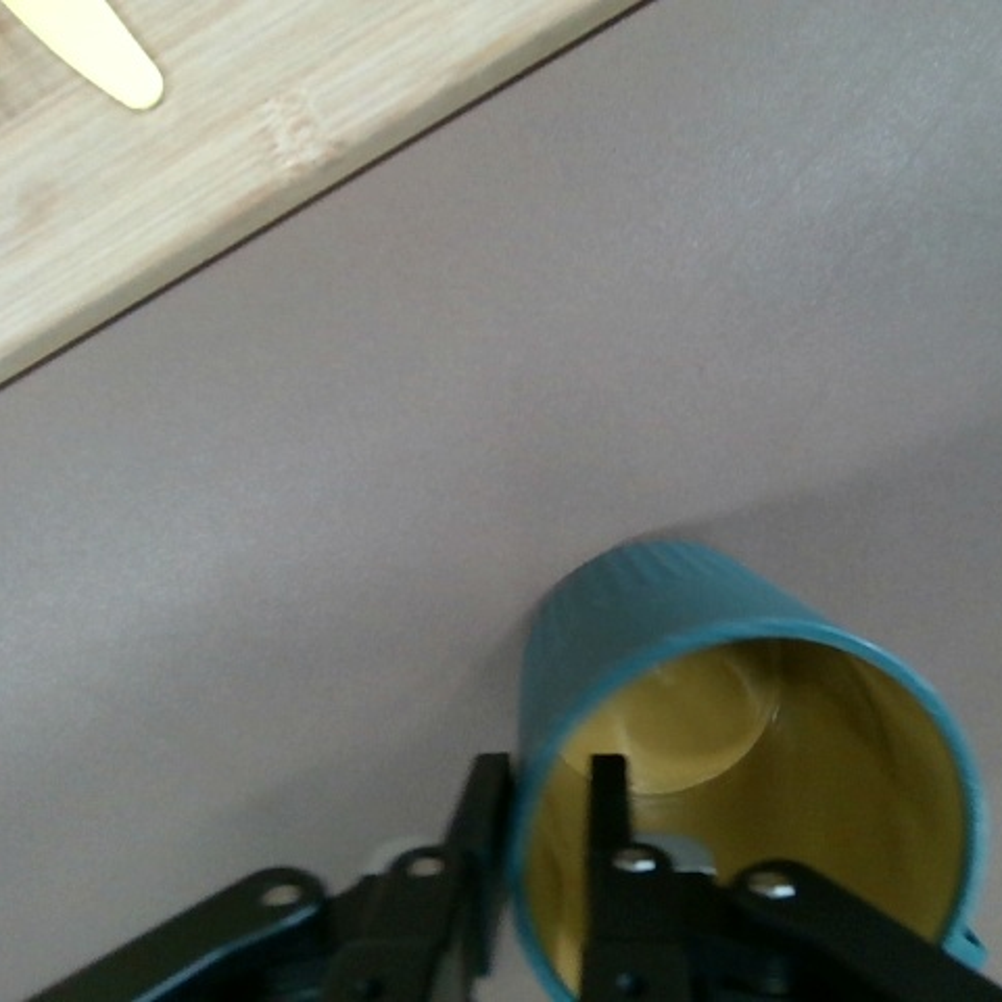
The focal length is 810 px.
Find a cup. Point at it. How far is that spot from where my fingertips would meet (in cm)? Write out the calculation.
Where the fingertips would meet: pixel (551, 798), depth ~ 16.4 cm
Cup: pixel (773, 735), depth ~ 22.1 cm
Ahead = object depth - fingertip depth = 22.1 - 16.4 = 5.7 cm
Right of the fingertips ~ 5.7 cm
Down from the fingertips ~ 0.4 cm
Total distance = sqrt(ahead**2 + right**2 + down**2) = sqrt(5.7**2 + 5.7**2 + 0.4**2) = 8.1 cm
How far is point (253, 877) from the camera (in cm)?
11.1
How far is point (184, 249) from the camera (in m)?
0.205
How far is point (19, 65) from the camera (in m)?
0.193
